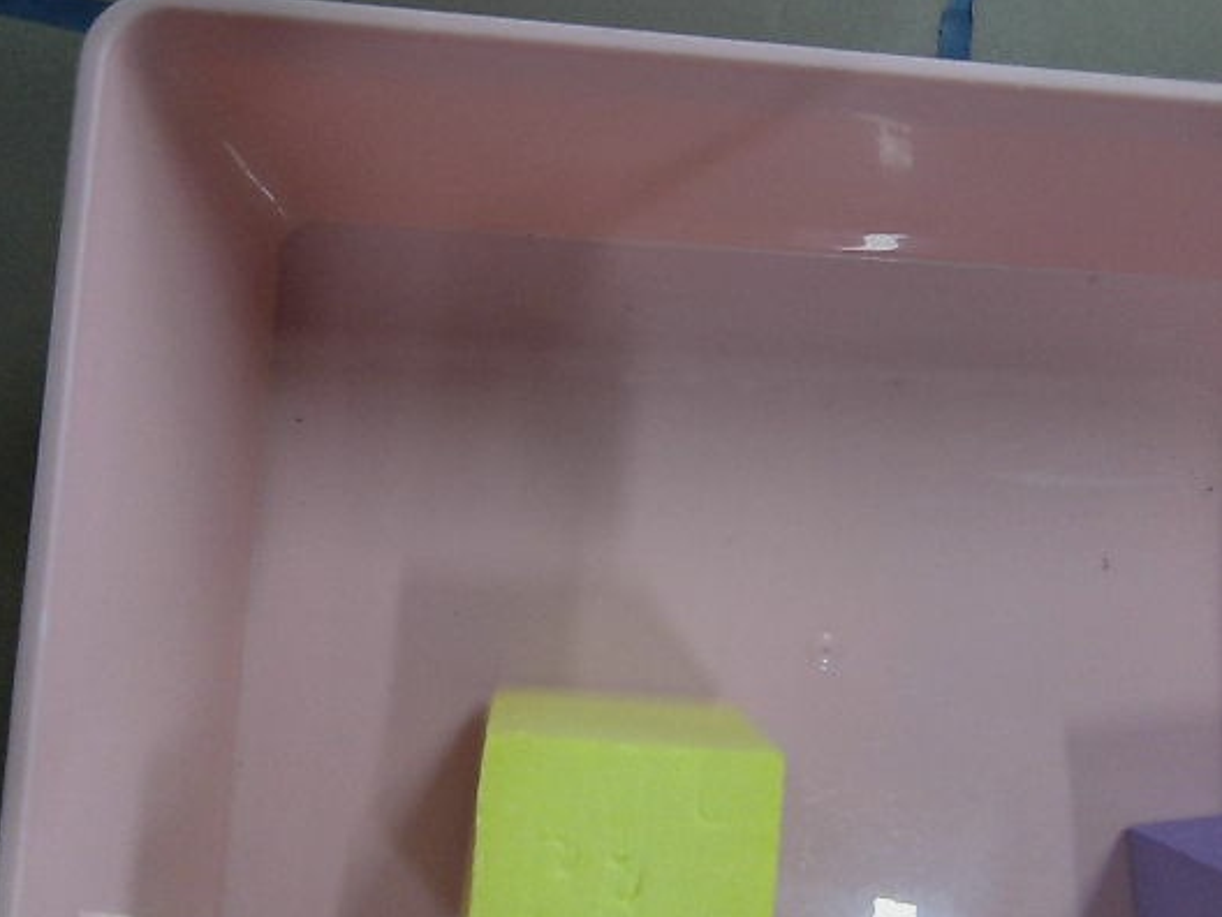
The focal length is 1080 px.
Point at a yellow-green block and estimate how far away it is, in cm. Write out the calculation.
Pixel: (628, 813)
Edges: (477, 829), (777, 854)
Size in pixels = sqrt((777 - 477)^2 + (854 - 829)^2) = 301 px
Physical size ≈ 6.1 cm
Depth = focal length * physical size / size in pixels = 1080 * 6.1 / 301 = 21.9 cm
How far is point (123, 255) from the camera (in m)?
0.20
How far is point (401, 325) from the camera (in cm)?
29.2
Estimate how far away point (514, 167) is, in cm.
25.7
